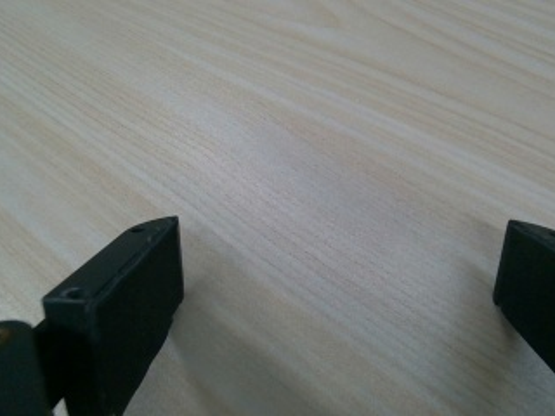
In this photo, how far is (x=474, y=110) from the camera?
0.13m

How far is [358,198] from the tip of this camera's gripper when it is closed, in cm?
1.4

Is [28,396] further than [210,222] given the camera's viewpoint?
No

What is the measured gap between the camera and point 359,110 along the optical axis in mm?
132

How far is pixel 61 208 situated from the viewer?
0.12 m

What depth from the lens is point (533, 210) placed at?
0.358 ft

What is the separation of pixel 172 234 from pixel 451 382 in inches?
2.99

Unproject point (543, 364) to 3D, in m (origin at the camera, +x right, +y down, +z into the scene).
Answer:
(0.067, 0.040, 0.090)

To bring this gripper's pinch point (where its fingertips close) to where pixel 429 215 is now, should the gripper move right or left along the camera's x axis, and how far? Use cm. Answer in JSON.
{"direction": "right", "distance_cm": 3.0}

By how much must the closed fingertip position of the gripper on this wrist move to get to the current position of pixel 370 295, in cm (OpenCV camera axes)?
(0.9, 1.7, -1.0)

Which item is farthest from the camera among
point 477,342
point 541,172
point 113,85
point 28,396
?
point 113,85

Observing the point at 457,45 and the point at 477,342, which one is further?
the point at 457,45

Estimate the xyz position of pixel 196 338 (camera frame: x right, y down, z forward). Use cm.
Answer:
(-2.1, 3.4, 10.0)

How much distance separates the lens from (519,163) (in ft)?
0.38

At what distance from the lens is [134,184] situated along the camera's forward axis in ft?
0.40

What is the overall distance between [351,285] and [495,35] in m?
0.12

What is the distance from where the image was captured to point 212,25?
0.16 m

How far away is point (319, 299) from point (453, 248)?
41mm

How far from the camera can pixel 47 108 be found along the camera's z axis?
5.55 inches

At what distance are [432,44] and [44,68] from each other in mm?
152

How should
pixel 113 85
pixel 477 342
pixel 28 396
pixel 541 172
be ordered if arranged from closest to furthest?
pixel 28 396 → pixel 477 342 → pixel 541 172 → pixel 113 85

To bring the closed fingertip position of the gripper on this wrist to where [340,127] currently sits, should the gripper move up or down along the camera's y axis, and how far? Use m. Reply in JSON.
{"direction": "up", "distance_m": 0.034}

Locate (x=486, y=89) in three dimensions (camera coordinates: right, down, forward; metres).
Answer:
(0.077, -0.044, 0.133)

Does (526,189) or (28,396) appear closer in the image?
(28,396)

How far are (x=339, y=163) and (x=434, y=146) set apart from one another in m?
0.03

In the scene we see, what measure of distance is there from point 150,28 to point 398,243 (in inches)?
5.20

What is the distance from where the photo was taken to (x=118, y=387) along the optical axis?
64 millimetres
